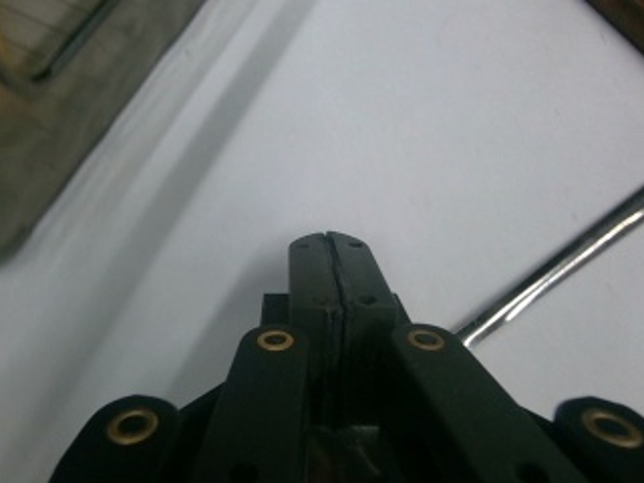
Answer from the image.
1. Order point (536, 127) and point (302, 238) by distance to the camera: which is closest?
Point (302, 238).
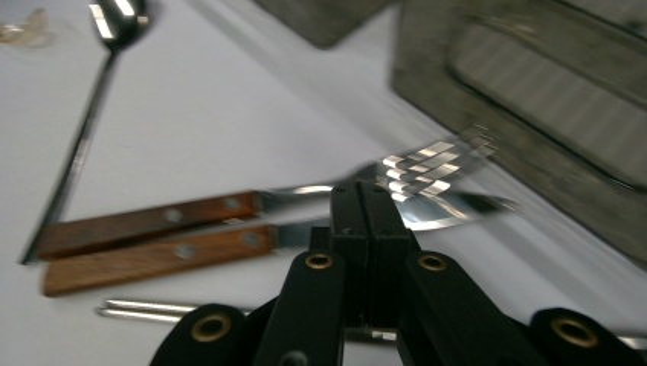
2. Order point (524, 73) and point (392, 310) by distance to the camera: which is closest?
Point (392, 310).
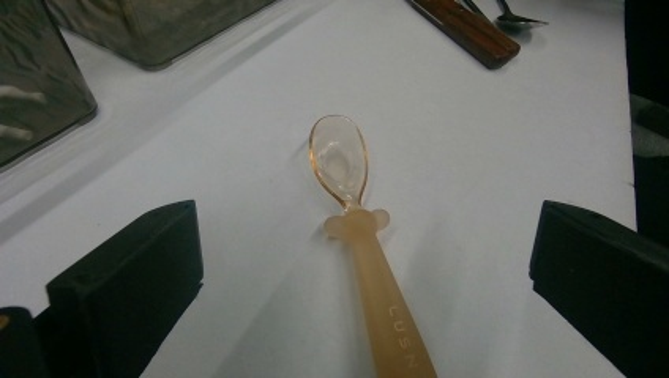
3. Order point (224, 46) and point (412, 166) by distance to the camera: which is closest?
Point (412, 166).
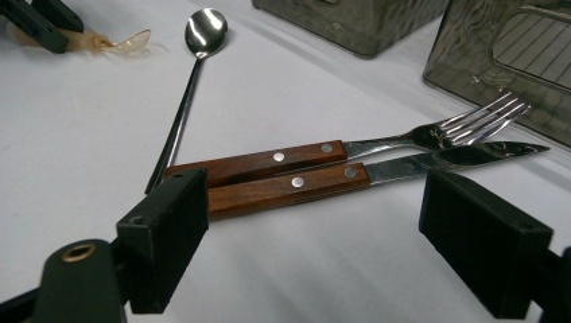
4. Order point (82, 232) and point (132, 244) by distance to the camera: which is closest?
Point (132, 244).
